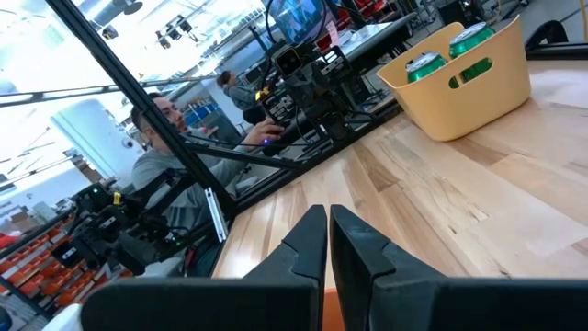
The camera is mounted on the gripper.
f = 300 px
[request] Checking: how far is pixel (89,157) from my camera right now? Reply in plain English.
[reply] Pixel (89,157) has a depth from the camera of 372.2 cm.
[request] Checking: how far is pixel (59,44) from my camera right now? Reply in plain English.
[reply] Pixel (59,44) has a depth from the camera of 373.4 cm.
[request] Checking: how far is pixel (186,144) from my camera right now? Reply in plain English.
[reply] Pixel (186,144) has a depth from the camera of 75.3 cm.
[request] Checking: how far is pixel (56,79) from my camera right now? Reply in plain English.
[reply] Pixel (56,79) has a depth from the camera of 373.8 cm.
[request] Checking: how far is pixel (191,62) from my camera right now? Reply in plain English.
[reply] Pixel (191,62) has a depth from the camera of 449.0 cm.
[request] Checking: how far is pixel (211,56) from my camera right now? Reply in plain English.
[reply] Pixel (211,56) has a depth from the camera of 451.2 cm.
